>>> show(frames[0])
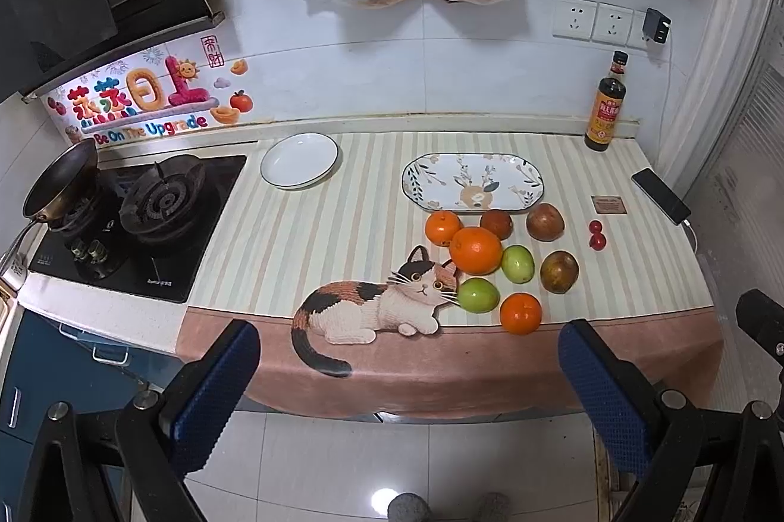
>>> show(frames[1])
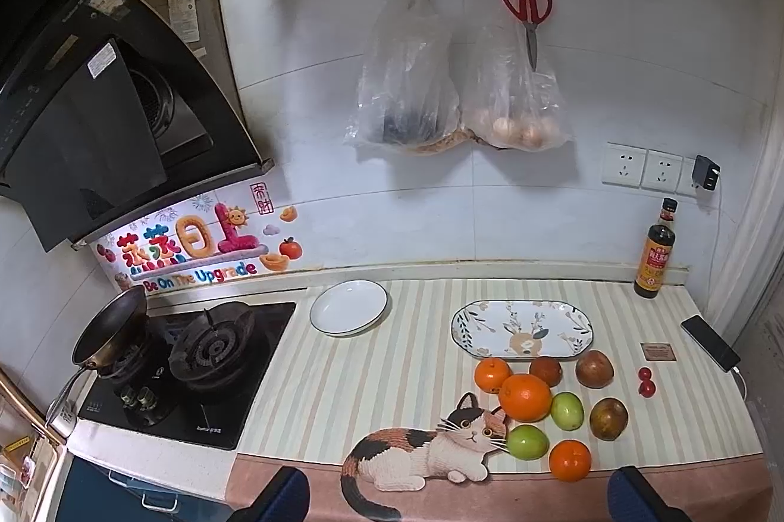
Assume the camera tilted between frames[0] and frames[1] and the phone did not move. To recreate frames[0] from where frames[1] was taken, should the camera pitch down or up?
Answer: Down.
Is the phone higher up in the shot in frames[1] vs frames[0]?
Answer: No.
